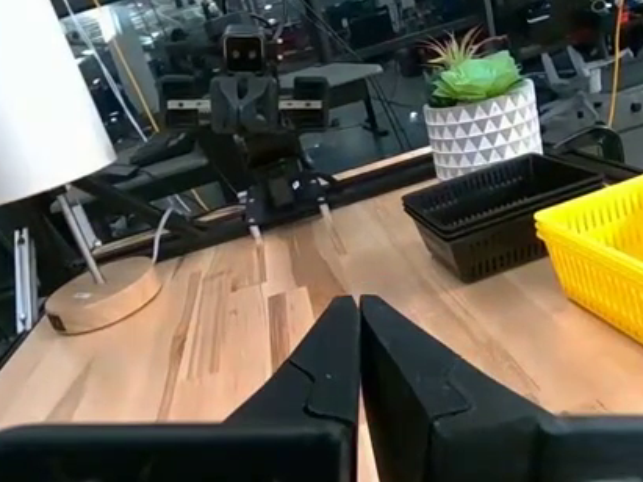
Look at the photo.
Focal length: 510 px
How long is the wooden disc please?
13.6 cm

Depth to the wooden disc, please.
61.9 cm

